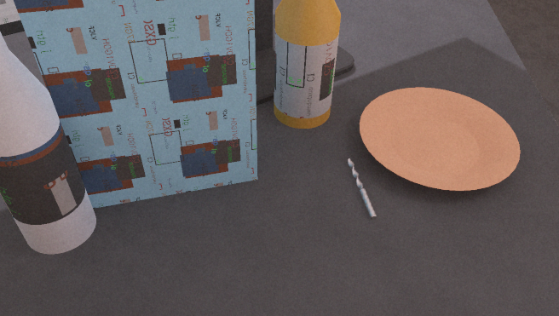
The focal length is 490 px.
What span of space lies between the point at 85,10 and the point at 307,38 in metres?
0.212

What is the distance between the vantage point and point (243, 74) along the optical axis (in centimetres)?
40.7

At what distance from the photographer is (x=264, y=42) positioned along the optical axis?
0.652 meters

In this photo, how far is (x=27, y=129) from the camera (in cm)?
34.3

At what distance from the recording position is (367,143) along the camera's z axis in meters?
0.512

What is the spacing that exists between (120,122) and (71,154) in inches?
1.81

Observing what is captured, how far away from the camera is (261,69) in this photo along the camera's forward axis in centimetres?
62.5

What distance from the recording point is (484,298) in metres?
0.401

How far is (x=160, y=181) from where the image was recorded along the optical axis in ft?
1.520

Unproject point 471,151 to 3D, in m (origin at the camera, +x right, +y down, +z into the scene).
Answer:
(0.209, -0.007, 0.528)

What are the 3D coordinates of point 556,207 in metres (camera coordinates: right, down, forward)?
(0.273, 0.049, 0.476)

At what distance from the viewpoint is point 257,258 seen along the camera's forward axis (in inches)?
16.80

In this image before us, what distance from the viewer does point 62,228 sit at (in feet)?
1.349

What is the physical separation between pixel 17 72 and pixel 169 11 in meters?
0.109

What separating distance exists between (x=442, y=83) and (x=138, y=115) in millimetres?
400

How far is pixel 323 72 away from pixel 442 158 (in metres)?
0.157

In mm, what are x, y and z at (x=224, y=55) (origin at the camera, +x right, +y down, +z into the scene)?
(-43, -81, 390)
